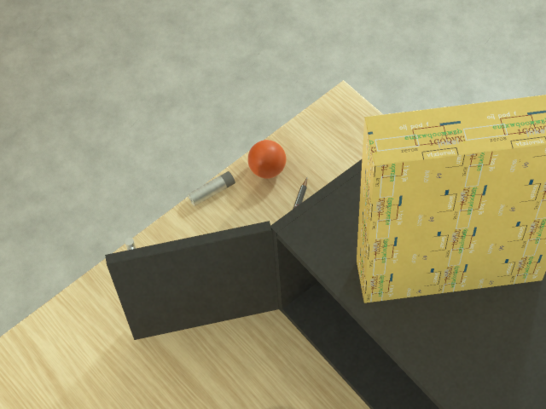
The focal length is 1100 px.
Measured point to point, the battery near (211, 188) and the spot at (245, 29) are 3.5 ft apart.
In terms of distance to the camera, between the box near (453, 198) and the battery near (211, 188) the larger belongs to the battery.
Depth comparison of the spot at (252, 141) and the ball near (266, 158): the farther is the spot at (252, 141).
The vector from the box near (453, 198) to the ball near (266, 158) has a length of 1.8 ft.
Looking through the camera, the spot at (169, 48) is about 8.5 ft away.
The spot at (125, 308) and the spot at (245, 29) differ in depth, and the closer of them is the spot at (125, 308).
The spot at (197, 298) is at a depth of 4.7 ft.
